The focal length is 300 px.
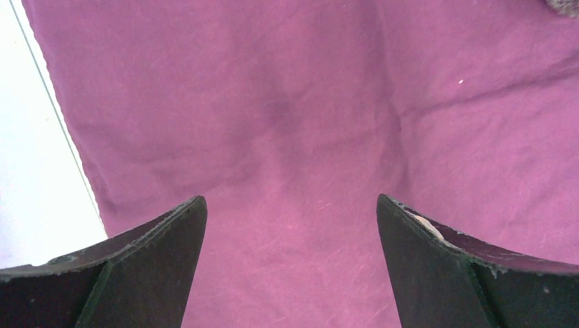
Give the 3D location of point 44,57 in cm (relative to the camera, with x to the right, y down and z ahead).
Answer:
(-20.7, -8.9, 24.2)

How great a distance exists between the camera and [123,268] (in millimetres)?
77

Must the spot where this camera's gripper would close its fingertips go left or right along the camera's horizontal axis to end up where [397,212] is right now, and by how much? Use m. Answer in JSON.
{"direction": "right", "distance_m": 0.043}

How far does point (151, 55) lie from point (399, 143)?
211 mm

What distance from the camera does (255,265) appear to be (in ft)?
0.881

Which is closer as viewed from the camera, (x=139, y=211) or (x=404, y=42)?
(x=404, y=42)

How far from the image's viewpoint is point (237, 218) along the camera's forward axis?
26.0cm

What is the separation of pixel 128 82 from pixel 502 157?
30.8cm

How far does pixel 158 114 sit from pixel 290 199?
132 millimetres

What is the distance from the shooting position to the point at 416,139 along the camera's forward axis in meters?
0.233

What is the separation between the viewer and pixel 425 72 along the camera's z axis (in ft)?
0.728

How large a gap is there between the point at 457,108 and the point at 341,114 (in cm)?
8.8

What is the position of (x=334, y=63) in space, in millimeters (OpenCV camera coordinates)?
(31, -78, 225)

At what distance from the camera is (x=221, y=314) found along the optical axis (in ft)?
0.929

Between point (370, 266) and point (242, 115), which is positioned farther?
point (370, 266)

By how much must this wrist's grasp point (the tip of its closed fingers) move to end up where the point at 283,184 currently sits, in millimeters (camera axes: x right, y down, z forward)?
(-7, -2, 101)

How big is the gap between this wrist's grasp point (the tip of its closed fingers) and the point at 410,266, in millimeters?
65

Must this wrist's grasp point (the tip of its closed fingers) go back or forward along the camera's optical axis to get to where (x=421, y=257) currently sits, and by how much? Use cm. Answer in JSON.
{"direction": "back", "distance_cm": 5.4}

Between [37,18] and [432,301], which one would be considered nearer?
[432,301]

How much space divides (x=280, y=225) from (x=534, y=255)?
0.707 feet

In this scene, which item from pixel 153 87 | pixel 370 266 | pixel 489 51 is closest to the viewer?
pixel 489 51

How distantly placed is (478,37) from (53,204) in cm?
39.0

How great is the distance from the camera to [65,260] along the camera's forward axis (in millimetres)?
76

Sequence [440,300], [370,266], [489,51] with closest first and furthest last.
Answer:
[440,300]
[489,51]
[370,266]

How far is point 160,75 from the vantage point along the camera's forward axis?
0.238m

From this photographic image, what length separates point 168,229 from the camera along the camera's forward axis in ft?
0.340

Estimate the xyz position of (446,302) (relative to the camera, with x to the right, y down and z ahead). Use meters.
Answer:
(0.042, 0.038, 0.081)
